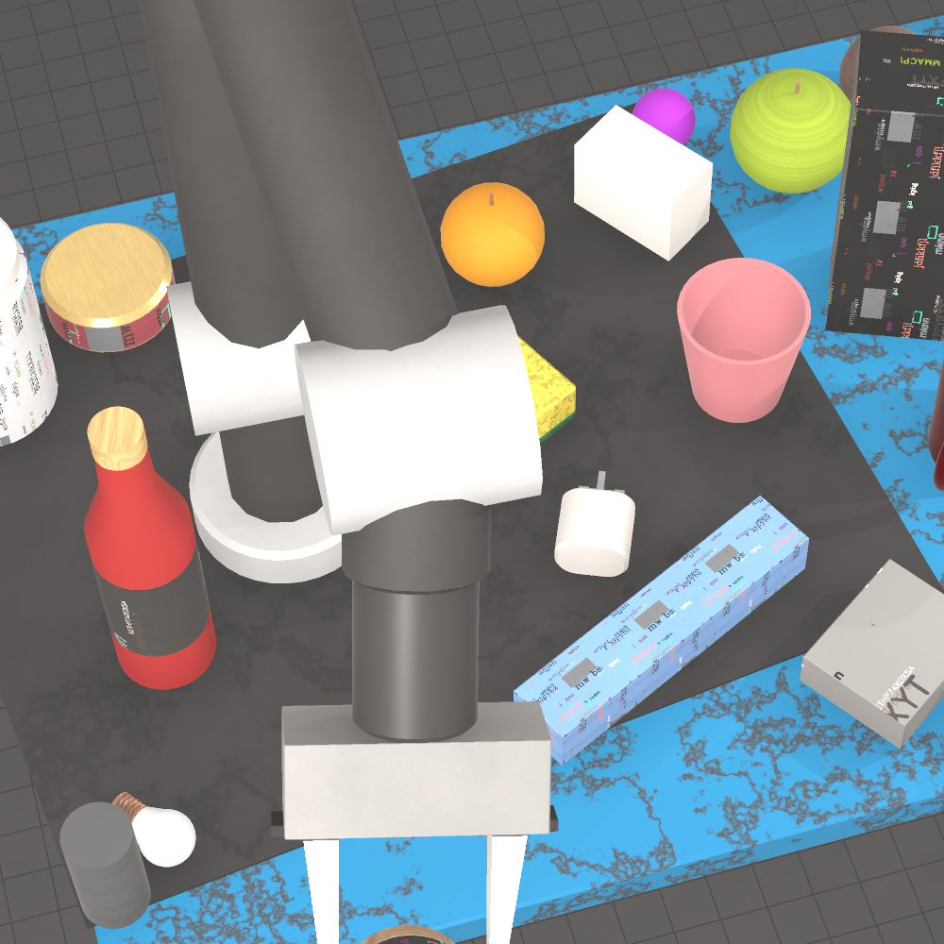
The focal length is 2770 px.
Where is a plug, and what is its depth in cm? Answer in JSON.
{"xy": [595, 531], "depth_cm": 165.8}
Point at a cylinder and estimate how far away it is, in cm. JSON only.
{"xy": [106, 865], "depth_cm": 149.9}
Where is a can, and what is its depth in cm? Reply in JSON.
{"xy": [108, 287], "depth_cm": 177.1}
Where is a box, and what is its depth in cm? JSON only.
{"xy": [884, 654], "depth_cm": 161.5}
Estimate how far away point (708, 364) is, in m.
1.685
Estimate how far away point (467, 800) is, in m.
1.262
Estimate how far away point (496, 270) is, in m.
1.769
